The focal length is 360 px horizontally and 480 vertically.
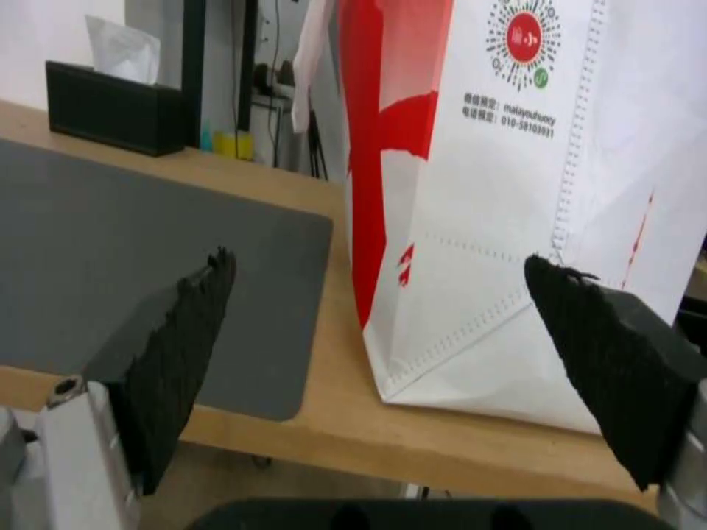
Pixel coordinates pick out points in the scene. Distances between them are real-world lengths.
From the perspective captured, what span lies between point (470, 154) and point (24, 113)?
903 mm

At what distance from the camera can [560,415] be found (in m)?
0.259

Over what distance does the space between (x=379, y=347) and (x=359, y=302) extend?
41 millimetres

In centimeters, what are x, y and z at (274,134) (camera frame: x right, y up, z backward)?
(-43.4, 53.0, -194.0)

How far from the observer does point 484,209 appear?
223 mm

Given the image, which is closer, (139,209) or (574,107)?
(574,107)

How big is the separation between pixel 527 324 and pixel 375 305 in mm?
104

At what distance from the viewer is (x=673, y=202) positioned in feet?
0.733

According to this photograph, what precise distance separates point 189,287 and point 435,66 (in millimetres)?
176

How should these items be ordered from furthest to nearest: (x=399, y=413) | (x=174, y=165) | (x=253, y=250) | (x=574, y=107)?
(x=174, y=165), (x=253, y=250), (x=399, y=413), (x=574, y=107)

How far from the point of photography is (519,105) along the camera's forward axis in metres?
0.212

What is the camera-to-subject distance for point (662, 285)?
0.778ft

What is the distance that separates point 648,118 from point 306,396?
0.834 feet

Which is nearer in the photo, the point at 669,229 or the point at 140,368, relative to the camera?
the point at 140,368

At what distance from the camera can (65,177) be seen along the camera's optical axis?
48.2 centimetres

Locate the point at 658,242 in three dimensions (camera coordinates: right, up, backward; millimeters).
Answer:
(196, 11, -228)

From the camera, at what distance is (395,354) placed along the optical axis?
0.251m

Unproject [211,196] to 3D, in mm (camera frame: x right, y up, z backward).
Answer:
(-220, 78, -551)

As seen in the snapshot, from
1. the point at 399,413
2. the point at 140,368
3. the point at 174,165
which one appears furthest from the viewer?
the point at 174,165

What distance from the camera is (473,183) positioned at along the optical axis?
0.724 ft

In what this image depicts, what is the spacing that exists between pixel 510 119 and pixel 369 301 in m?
0.133

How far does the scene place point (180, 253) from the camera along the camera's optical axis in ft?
1.259

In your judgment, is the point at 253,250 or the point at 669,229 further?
the point at 253,250
